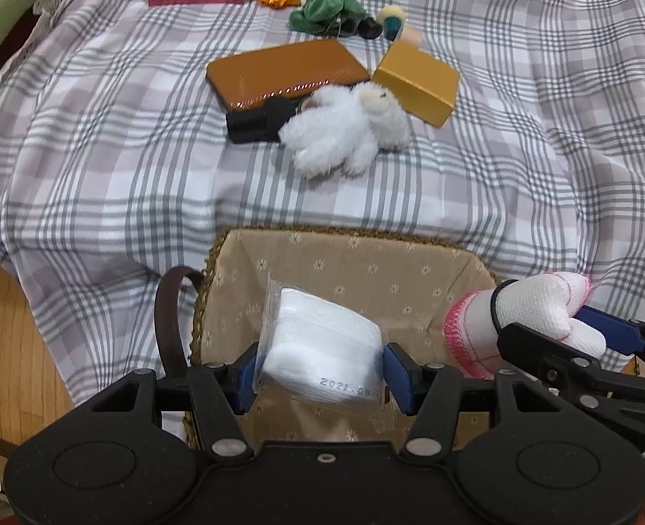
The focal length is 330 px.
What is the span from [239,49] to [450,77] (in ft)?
0.74

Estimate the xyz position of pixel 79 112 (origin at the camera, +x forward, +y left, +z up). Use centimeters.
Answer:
(22.8, 23.3, 14.6)

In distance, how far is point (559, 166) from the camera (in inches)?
12.63

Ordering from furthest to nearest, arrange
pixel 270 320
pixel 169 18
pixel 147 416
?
pixel 169 18 → pixel 270 320 → pixel 147 416

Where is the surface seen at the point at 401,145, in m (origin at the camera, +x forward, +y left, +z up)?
(0.259, -0.065, 0.098)

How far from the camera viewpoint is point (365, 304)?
0.29m

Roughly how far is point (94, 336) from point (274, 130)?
0.26 m

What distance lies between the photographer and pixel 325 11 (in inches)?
11.74

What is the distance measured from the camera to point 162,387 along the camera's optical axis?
0.09 meters

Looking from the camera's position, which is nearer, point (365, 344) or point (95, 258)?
point (365, 344)

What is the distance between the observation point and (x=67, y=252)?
0.21 metres

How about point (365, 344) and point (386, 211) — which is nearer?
point (365, 344)

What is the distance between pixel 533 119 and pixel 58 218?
0.54 meters

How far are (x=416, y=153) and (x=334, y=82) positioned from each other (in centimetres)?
10.2

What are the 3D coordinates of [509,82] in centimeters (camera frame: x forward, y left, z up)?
(37.8, -27.5, 27.1)

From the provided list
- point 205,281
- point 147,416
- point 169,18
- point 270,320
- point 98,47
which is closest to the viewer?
point 147,416

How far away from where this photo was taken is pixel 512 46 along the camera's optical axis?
0.36 meters

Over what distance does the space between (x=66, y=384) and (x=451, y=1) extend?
0.70 m

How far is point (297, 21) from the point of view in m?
0.32

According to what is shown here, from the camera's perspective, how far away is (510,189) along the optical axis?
284mm

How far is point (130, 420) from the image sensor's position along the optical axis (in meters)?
0.06

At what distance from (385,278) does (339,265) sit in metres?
0.05

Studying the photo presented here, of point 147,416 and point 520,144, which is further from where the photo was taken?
point 520,144
